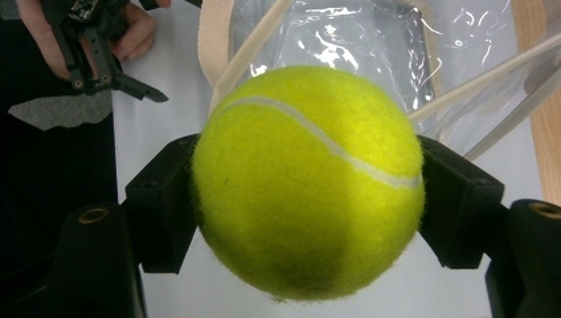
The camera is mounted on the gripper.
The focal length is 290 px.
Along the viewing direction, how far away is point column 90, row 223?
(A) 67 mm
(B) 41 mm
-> (A)
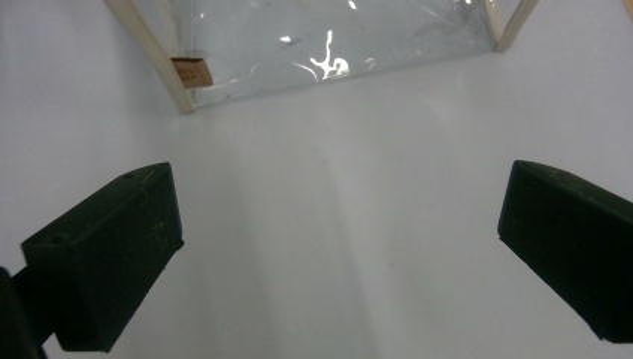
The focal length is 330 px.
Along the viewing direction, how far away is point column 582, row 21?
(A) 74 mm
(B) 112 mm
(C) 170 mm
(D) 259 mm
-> (D)
